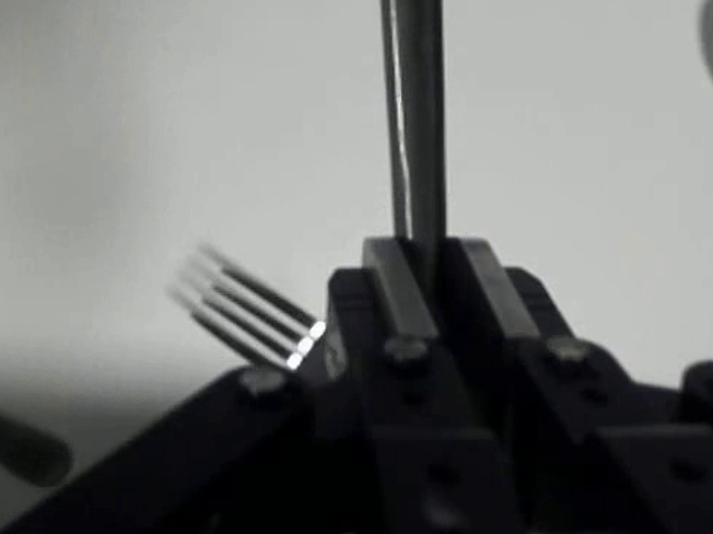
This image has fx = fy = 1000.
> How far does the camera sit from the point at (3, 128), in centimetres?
30.3 centimetres.
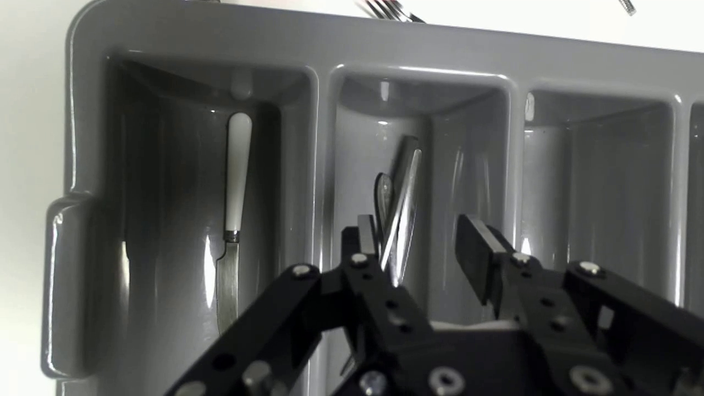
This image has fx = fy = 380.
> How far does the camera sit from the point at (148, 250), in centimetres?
24.9 centimetres.
